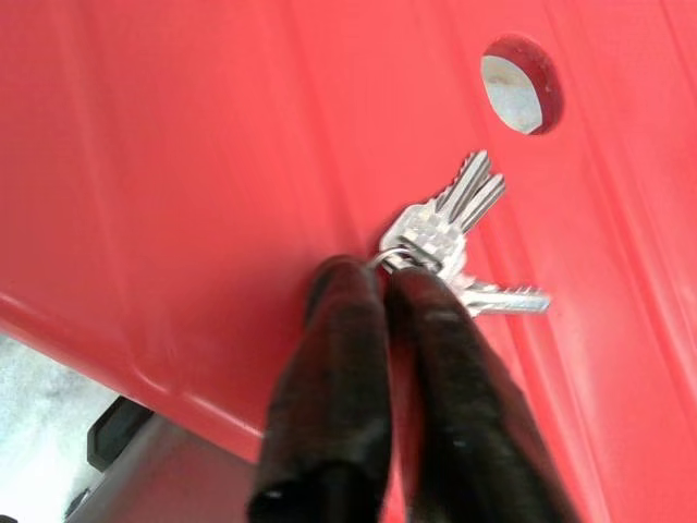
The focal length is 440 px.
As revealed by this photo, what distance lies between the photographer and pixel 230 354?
0.314 ft

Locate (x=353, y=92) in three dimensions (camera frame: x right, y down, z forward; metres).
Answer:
(0.002, -0.044, 0.116)

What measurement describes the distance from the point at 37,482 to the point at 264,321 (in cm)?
53.7

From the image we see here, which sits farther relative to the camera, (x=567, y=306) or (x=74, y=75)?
(x=567, y=306)

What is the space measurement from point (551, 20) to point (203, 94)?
115 mm

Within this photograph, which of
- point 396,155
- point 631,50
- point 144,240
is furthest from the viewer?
point 631,50

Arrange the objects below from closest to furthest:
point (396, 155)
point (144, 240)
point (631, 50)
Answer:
point (144, 240) < point (396, 155) < point (631, 50)

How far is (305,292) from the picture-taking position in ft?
0.337

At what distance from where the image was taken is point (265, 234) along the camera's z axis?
0.103m

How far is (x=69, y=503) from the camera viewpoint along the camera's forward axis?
18.81 inches

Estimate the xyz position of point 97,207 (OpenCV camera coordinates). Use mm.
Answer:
(-53, -11, 95)

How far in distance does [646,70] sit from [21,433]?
0.613 meters

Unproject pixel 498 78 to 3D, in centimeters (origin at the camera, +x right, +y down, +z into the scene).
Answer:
(4.9, -5.6, 13.8)

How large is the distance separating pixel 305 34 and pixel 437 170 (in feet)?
0.164

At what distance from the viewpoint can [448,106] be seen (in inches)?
4.87

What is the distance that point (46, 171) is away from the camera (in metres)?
0.094

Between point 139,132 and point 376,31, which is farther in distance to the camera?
point 376,31

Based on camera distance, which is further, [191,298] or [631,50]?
[631,50]

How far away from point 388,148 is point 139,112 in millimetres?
61

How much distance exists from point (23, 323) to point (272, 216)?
0.055 meters

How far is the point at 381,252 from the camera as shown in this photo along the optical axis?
107mm

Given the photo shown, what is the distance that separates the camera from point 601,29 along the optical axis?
148 mm

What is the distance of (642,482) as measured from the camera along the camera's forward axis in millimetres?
118
